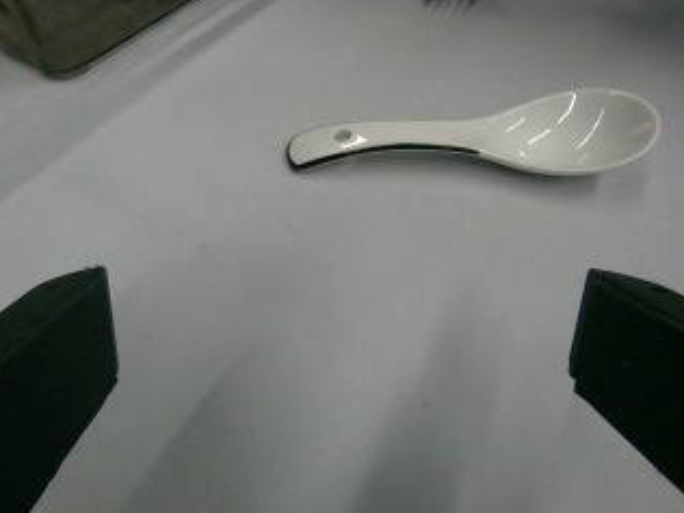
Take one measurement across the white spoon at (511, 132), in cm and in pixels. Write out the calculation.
Physical size ≈ 12.7 cm
Endpoints: (304, 132), (659, 132)
Size in the image = 659 - 304 = 355 px
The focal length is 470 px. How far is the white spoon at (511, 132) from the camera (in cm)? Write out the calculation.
Depth = focal length · physical size / size in the image = 470 · 12.7 / 355 = 16.8 cm
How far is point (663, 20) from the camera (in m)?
0.265
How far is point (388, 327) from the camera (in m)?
0.139
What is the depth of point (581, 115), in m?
0.181
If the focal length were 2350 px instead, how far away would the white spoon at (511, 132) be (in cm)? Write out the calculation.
Depth = focal length · physical size / size in the image = 2350 · 12.7 / 355 = 84.1 cm
